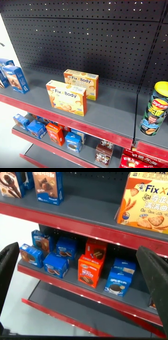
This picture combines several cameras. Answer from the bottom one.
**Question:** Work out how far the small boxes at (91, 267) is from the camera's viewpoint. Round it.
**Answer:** Somewhere near 71cm.

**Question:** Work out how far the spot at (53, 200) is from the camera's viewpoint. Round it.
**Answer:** Somewhere near 54cm.

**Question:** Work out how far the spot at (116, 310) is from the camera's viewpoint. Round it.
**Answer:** Somewhere near 116cm.

